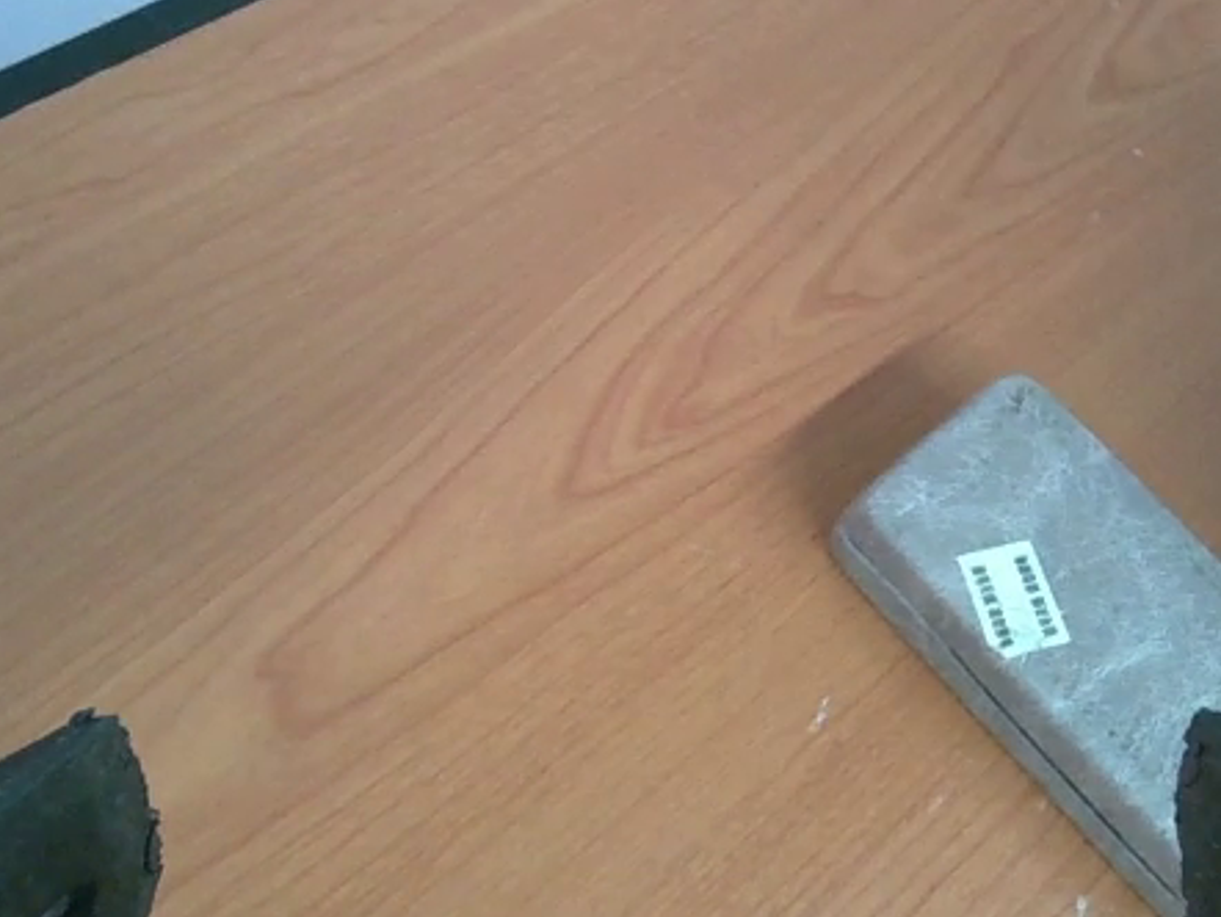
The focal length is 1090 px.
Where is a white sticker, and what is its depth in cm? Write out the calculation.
Pixel: (1004, 578)
Opposite edges: (995, 547), (1032, 651)
Apparent span = √((1032 - 995)² + (651 - 547)²) = 110 px
Physical span ≈ 2.6 cm
Depth = focal length · physical span / apparent span = 1090 · 2.6 / 110 = 25.8 cm
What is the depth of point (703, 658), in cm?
28.0
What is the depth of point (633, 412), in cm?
30.8
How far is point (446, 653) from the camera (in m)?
0.273
